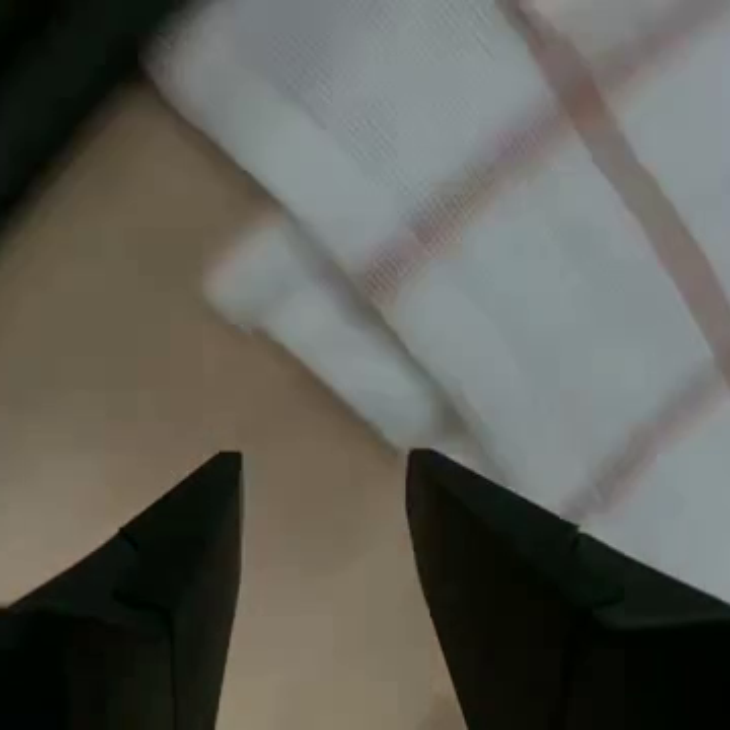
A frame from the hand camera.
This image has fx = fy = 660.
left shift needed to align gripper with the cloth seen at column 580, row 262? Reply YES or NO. NO
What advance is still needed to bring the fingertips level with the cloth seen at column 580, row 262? 0.031 meters
